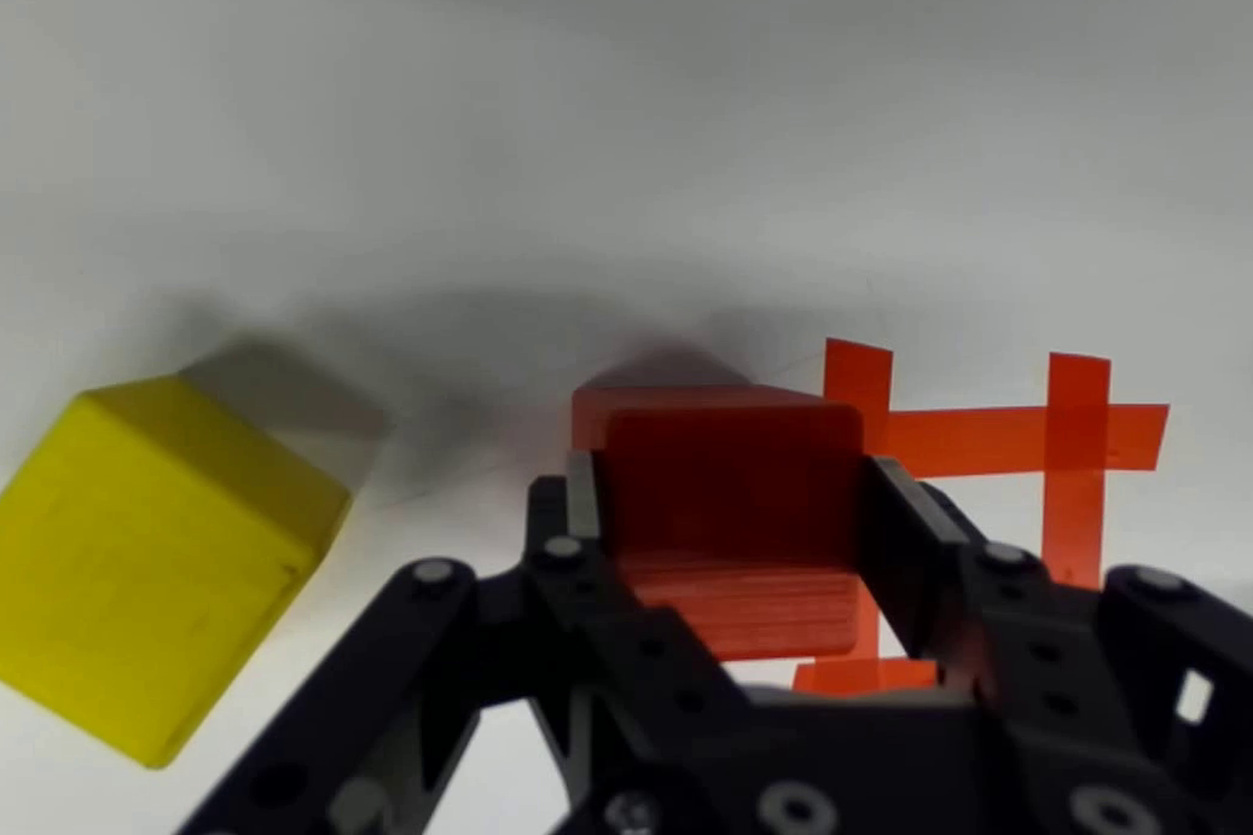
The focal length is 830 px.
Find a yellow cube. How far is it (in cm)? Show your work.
Pixel: (129, 568)
Endpoints: (33, 697), (241, 420)
Size in the image = √((241 − 33)² + (697 − 420)²) = 346 px
True size ≈ 6.3 cm
Depth = focal length × true size / size in the image = 830 × 6.3 / 346 = 15.1 cm
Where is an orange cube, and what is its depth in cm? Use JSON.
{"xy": [758, 618], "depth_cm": 15.9}
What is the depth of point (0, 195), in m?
0.178
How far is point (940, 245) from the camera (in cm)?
21.2
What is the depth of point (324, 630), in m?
0.196
